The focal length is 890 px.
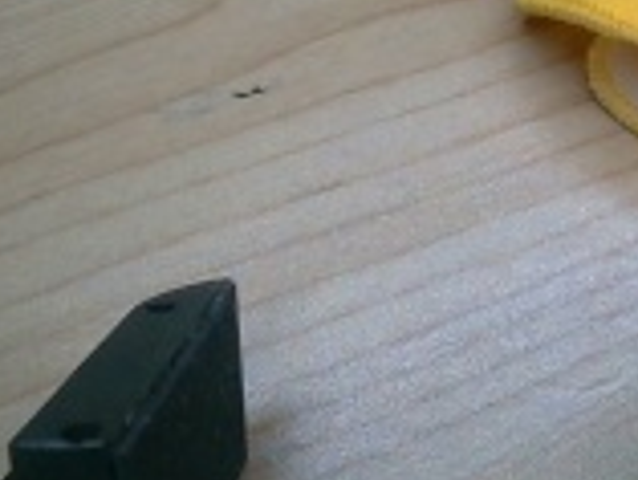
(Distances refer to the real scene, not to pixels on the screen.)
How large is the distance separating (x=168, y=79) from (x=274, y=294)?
0.140 feet

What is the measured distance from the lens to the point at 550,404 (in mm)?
106

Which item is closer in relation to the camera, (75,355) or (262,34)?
(75,355)

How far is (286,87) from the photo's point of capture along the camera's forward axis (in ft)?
0.454

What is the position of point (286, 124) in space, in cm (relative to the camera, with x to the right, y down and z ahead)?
(-0.4, -1.7, 13.4)

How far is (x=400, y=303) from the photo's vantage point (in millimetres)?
116

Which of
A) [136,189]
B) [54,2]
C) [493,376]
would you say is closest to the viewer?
[493,376]

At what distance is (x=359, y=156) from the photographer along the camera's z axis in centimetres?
12.9

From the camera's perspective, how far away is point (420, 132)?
0.131 meters

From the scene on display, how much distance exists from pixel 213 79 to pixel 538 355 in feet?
0.218

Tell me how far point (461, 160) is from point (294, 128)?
0.025 metres

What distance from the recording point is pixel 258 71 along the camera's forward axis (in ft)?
0.461

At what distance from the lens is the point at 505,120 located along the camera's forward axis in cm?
13.1

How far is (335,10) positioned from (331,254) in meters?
0.047

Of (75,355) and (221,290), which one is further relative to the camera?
(75,355)

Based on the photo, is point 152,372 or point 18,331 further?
point 18,331

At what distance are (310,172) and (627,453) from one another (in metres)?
0.059

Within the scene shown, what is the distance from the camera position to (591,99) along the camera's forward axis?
132 mm

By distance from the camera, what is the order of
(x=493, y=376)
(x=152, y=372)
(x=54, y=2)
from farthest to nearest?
(x=54, y=2)
(x=493, y=376)
(x=152, y=372)

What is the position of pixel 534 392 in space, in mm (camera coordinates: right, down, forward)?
(27, 19, 107)

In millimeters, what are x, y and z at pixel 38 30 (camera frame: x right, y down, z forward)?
(-44, -33, 150)

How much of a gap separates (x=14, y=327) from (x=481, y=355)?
6.1 cm

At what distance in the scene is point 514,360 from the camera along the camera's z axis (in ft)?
0.359
